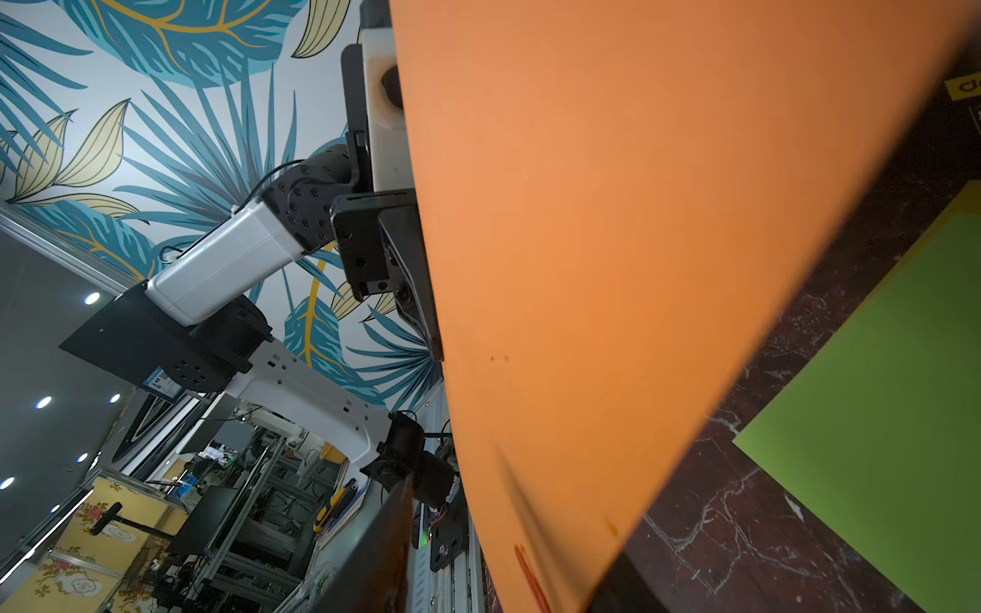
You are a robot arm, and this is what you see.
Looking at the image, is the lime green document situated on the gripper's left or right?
Right
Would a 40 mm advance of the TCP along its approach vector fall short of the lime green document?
Yes
